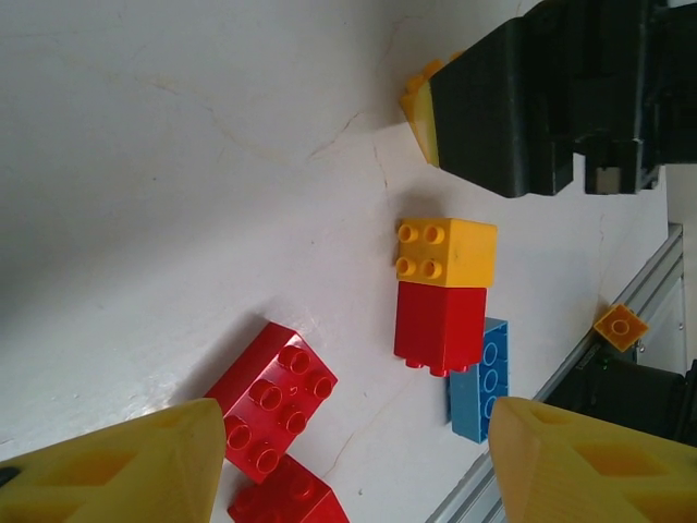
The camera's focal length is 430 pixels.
Question: Is distance camera to the yellow lego @ (x=447, y=252) smaller than 44 centimeters? Yes or no?
Answer: Yes.

Question: Is distance camera to the point at (x=414, y=304) smaller than 40 centimeters? Yes or no?
Answer: Yes.

Question: Is distance camera to the point at (x=398, y=229) smaller than 10 centimeters? Yes or no?
Answer: No.

Question: Is distance camera to the blue lego @ (x=479, y=377) smaller than 10 centimeters? Yes or no?
Answer: No.

Question: Is distance camera to the point at (x=127, y=452) smaller than 10 centimeters? Yes or no?
Answer: Yes.

Question: Is distance camera to the point at (x=614, y=110) smaller than 30 centimeters? Yes or no?
Answer: Yes.

